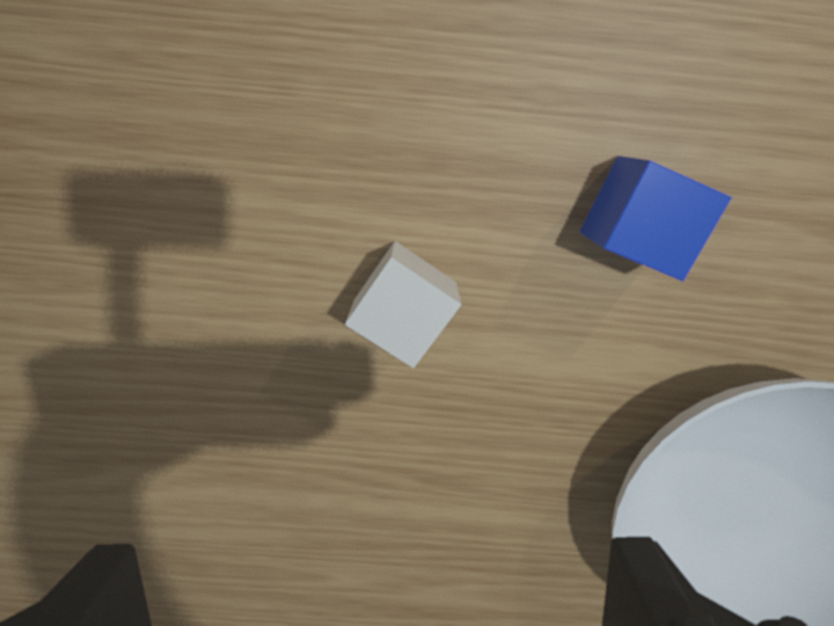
Query: Fingertips to the bowl @ x=744, y=499, what's the distance in mm? Answer in a sentence.
Result: I'd put it at 338 millimetres.
Query: Quick one: lateral offset from the jaws to pixel x=217, y=29 in mm? Tell me briefly.
Result: Approximately 91 millimetres to the left.
Query: what's the forward distance to the block @ x=653, y=216 from the fingertips along the tool axis
Give it in mm. Tell me briefly.
Result: Estimated 175 millimetres.
Query: Project the fingertip-to-cube @ x=404, y=305 vector onto the approach axis: how long is it in mm? Tell me briefly.
Result: Approximately 177 millimetres.
Query: Is pixel x=271, y=415 less than 460 millimetres from the gripper's fingertips?
Result: Yep
Query: Tell me the sideways distance I'd have to cover to line up with the block @ x=653, y=216. Give it in mm. Tell me briefly.
Result: Best guess: 121 millimetres to the right.
